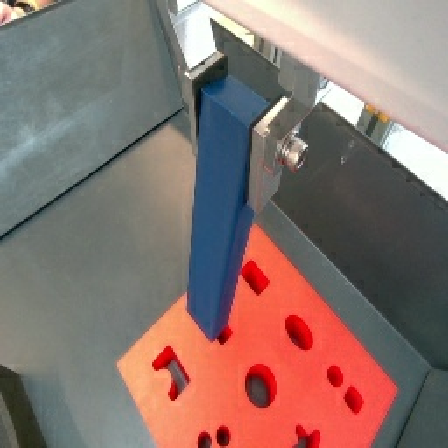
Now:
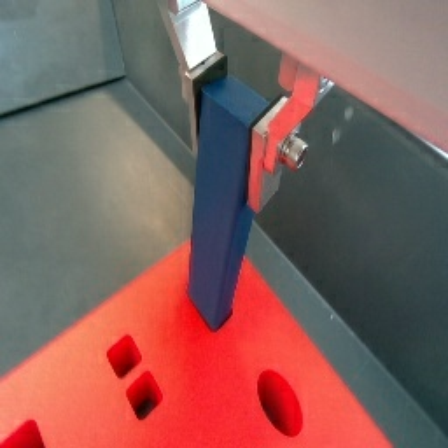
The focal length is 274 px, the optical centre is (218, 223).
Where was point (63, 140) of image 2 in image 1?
[149, 172]
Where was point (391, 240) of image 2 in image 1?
[384, 231]
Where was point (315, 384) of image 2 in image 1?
[326, 329]
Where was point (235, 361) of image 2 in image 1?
[276, 317]
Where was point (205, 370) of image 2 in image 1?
[258, 322]
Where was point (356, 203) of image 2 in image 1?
[359, 206]
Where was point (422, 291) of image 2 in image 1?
[407, 266]
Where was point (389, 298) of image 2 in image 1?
[385, 271]
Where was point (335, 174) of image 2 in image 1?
[344, 185]
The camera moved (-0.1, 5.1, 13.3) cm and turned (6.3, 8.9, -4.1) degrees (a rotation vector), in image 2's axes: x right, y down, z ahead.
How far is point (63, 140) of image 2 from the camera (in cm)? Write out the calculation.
In image 1: (149, 172)
Lens distortion: small, but non-square pixels can throw off triangulation
Depth by eye ≈ 34.3 cm
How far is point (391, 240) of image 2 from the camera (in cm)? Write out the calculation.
In image 1: (384, 231)
Lens distortion: small
Without the rotation = (384, 231) rotated by (-6.3, -8.9, 4.1) degrees = (330, 269)
Shift in x = 330 - 391 = -61 px
Pixels from centre = 330 - 218 = 112 px
Depth = (focal length * move right - pixels from centre * move ahead) / shift = (274 * (-0.1) - 112 * 13.3) / (-61) = (-27.4 - 1489.6) / (-61) = -1517 / (-61) = 24.9 cm
